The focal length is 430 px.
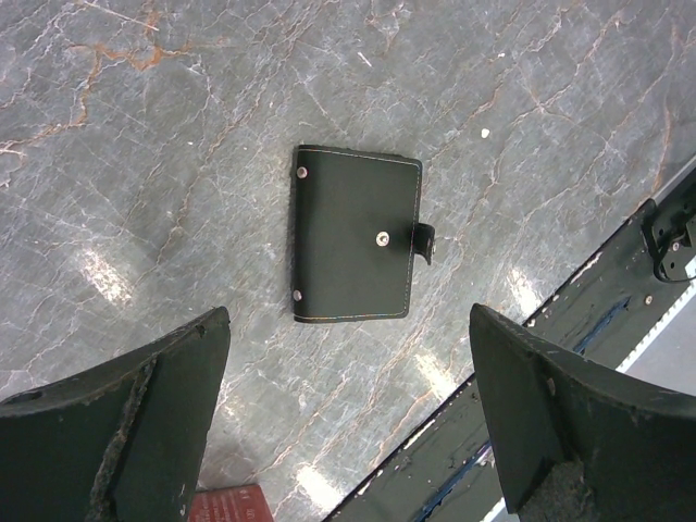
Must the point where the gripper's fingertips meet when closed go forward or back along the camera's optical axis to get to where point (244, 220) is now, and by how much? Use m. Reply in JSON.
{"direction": "forward", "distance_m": 0.099}

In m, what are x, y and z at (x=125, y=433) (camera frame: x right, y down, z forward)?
(-0.044, 0.033, 0.080)

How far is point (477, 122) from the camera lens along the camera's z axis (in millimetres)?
302

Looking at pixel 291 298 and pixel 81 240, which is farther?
pixel 291 298

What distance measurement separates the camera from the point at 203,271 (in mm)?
244

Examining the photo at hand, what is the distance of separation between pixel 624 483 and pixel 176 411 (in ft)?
0.304

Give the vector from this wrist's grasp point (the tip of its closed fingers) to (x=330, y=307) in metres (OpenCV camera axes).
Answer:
(-0.013, 0.008, 0.111)

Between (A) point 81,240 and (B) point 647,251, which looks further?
(B) point 647,251

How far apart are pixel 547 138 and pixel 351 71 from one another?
169 mm

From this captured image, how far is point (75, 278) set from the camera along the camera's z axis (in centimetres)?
21.9

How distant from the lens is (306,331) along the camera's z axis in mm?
275

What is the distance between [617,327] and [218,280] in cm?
36.0

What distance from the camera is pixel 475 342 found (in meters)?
0.141

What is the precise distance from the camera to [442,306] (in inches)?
12.40

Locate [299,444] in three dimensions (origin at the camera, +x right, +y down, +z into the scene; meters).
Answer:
(-0.037, 0.122, 0.286)

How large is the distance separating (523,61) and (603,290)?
0.212 m

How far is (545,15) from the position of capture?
31.1cm

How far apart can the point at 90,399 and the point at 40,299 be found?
18.2 cm

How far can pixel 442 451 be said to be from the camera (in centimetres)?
33.6

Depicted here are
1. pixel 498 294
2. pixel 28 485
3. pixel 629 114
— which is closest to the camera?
pixel 28 485

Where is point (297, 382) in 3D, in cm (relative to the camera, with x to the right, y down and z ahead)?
(-3.7, 7.8, 27.8)

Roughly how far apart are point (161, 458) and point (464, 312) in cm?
26.3

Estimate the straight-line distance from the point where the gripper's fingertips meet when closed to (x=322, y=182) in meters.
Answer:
0.121

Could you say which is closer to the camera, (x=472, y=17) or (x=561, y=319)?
(x=472, y=17)

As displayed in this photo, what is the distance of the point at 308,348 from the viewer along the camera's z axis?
0.277m

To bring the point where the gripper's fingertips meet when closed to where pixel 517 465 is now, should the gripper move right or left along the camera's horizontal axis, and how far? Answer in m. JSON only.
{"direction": "right", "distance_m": 0.043}

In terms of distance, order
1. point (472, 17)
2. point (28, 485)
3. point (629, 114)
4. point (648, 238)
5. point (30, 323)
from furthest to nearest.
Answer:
point (648, 238) > point (629, 114) > point (472, 17) > point (30, 323) > point (28, 485)
